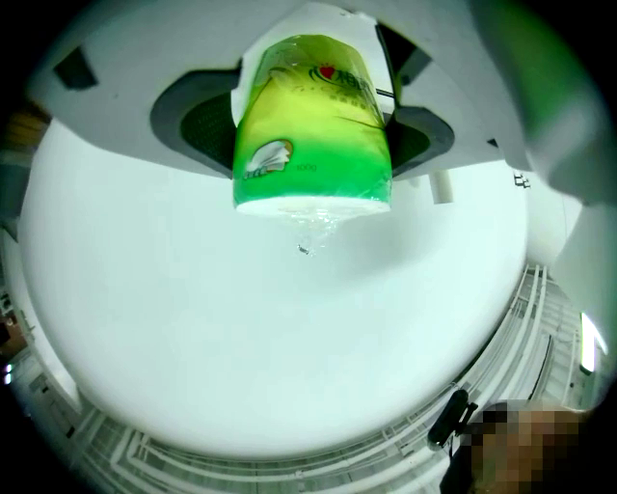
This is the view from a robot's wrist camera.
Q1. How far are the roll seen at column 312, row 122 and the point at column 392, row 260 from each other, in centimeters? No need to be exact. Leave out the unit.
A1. 27

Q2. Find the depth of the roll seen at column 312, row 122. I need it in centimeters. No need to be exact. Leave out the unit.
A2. 5

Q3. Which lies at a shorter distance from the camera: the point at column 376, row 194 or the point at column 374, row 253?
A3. point at column 376, row 194

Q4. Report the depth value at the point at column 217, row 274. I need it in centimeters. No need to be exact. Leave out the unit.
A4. 20

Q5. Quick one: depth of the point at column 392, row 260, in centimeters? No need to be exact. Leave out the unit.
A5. 26

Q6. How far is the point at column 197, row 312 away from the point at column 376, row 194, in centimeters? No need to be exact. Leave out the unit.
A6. 29

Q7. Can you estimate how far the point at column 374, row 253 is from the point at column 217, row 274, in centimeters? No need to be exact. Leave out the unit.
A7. 26

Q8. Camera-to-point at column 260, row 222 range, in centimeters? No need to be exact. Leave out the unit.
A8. 20

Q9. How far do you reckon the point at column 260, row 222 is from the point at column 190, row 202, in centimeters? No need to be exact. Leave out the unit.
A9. 11

